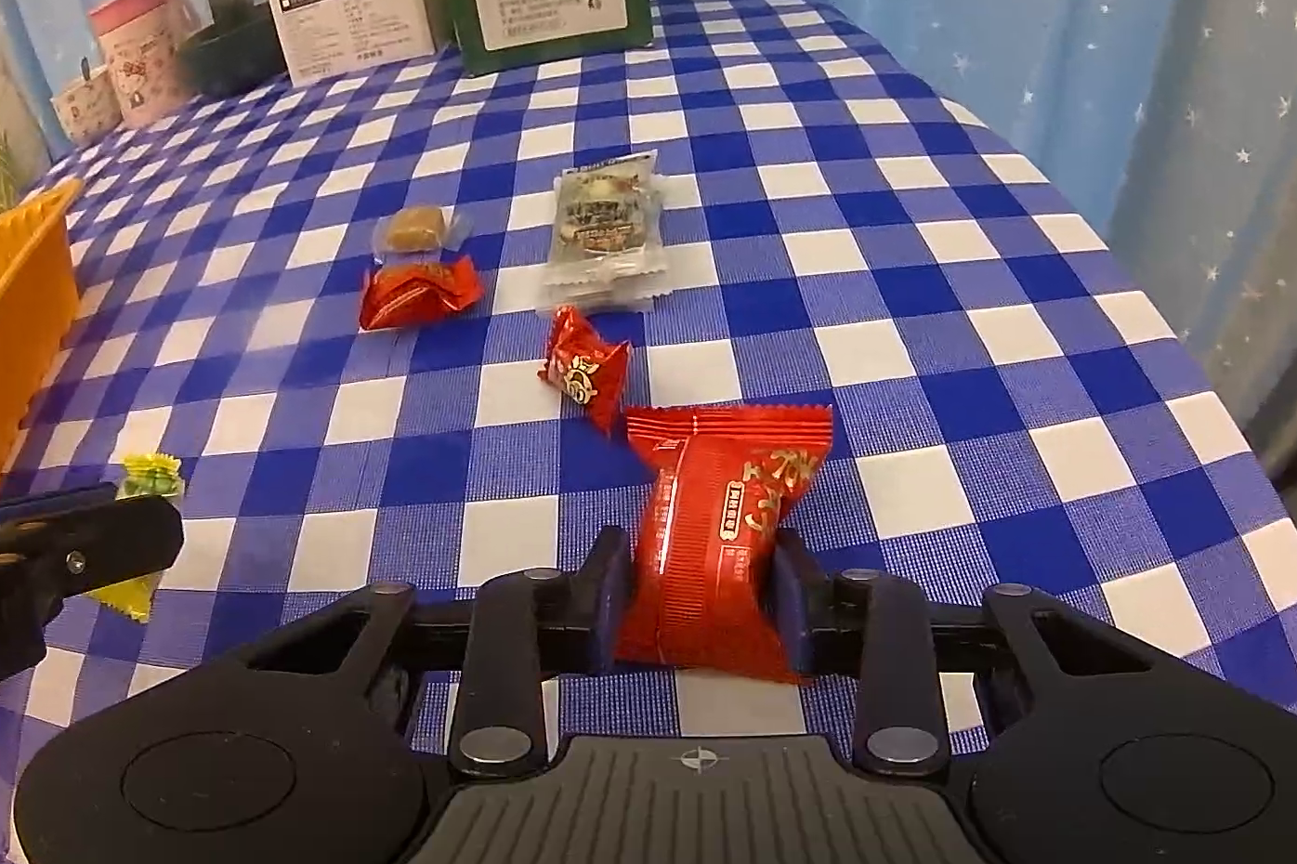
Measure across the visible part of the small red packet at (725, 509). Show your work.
Physical span ≈ 5.6 cm
Opposite edges: (719, 669), (730, 406)
Apparent span = √((730 - 719)² + (669 - 406)²) = 263 px
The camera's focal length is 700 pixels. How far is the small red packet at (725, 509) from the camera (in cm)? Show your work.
Distance from the camera = focal length × physical span / apparent span = 700 × 5.6 / 263 = 14.9 cm
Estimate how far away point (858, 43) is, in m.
0.40
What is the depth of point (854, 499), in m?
0.18
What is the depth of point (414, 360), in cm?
23.1
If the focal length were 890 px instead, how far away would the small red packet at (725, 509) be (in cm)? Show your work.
Distance from the camera = focal length × physical span / apparent span = 890 × 5.6 / 263 = 19.0 cm
